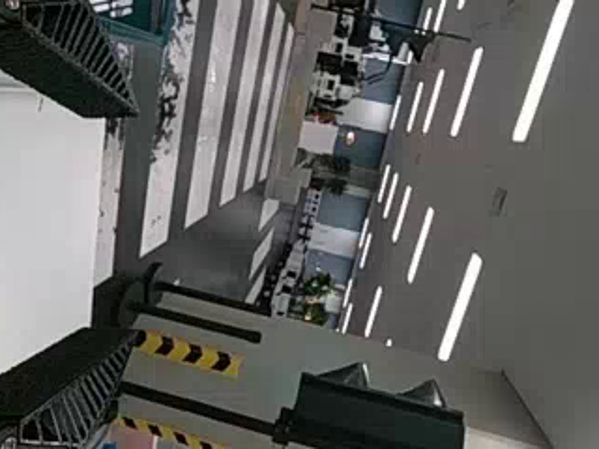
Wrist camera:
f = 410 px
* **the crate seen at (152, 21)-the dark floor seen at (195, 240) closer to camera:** the crate
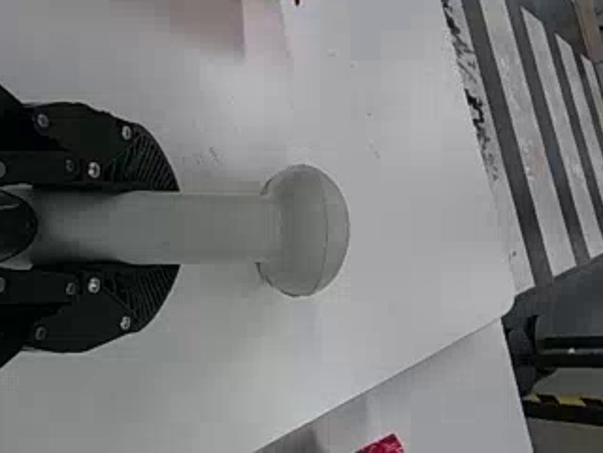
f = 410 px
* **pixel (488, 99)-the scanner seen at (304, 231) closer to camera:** the scanner seen at (304, 231)
